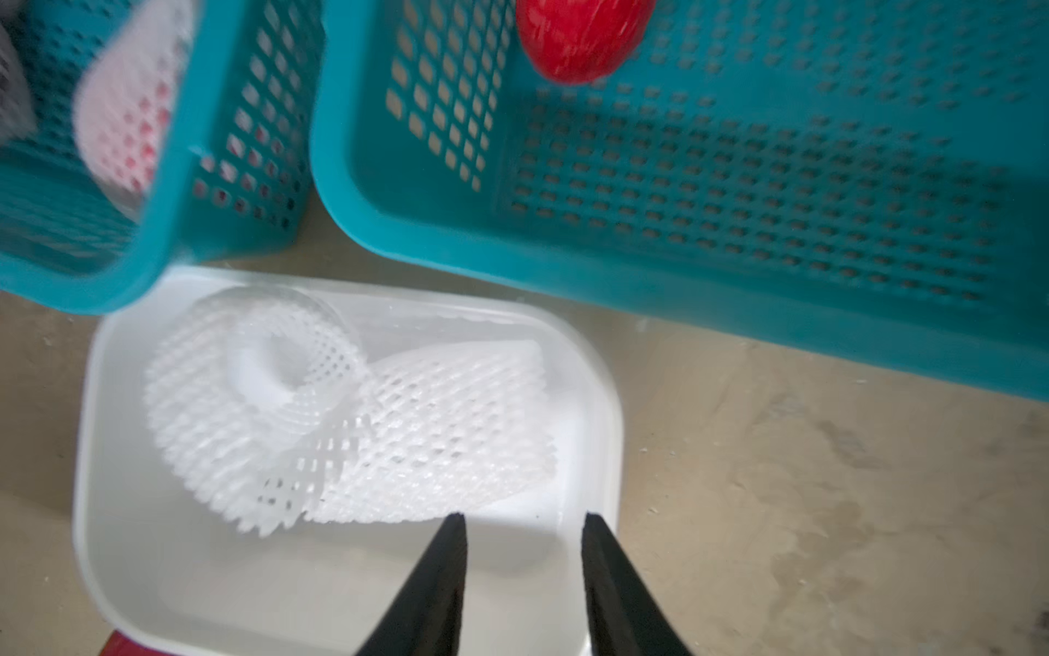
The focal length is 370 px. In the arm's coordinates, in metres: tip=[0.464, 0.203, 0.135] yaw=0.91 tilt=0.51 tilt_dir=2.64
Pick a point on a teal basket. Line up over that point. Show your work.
Teal basket: pixel (681, 283)
Going straight down, the gripper lands at: (542, 429)
Offset right in the picture: about 0.044 m
Offset up in the picture: about 0.062 m
Picture right, in the arm's axes = (cos(yaw), sin(yaw)) = (cos(0.91), sin(0.91)) = (0.614, 0.790)
Picture up, in the arm's axes = (-sin(yaw), cos(yaw)) = (-0.790, 0.614)
Move = offset right * picture right + offset up * picture up = 0.044 * (0.614, 0.790) + 0.062 * (-0.790, 0.614) = (-0.022, 0.073) m
Goal = tip + move = (0.464, 0.203) + (-0.022, 0.073) = (0.442, 0.276) m
Length of the move = sqrt((-0.022)^2 + 0.073^2) = 0.076 m
Lined up before moving (within 0.02 m)? 0.076 >= 0.02, so no
